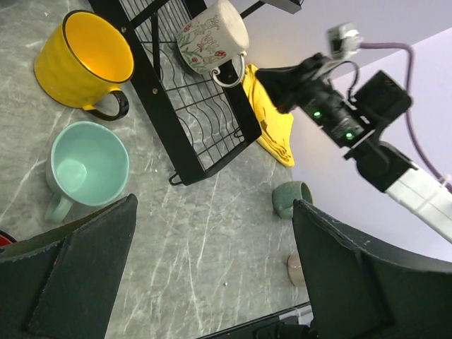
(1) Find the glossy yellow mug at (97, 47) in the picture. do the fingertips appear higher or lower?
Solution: The fingertips are lower in the picture.
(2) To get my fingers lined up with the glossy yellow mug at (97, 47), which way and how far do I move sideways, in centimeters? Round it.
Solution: About 16 cm left.
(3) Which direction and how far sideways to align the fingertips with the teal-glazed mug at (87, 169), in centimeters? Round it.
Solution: Looks like 17 cm left.
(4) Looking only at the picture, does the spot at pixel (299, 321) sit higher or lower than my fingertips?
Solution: In the picture, the spot at pixel (299, 321) appears lower than the fingertips.
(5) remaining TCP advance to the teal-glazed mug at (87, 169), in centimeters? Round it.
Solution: Still 14 cm.
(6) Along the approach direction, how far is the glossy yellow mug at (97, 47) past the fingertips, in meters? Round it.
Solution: The glossy yellow mug at (97, 47) is 0.27 m ahead.
